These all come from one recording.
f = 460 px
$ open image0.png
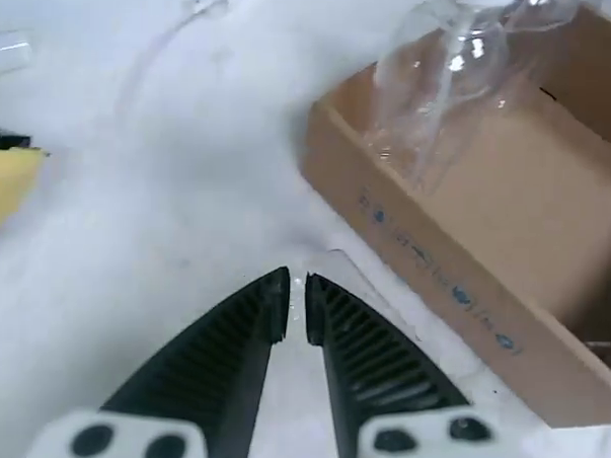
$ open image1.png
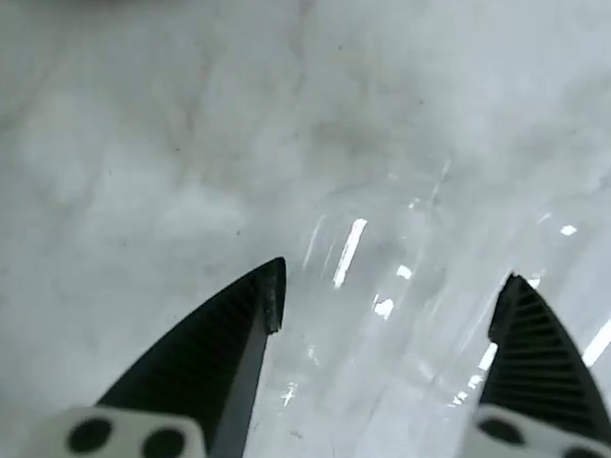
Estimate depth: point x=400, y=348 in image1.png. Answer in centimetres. 15.6
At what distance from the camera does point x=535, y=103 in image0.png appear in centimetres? 26.1
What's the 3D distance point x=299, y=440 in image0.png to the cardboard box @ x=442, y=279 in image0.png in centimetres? 8.3
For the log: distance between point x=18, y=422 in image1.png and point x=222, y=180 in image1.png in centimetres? 12.6
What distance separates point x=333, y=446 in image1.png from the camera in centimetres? 17.3
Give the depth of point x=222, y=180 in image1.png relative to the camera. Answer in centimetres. 13.5
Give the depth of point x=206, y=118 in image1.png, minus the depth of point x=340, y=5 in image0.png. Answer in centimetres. -17.4
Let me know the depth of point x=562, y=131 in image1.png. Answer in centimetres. 12.6
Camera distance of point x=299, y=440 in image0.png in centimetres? 17.4
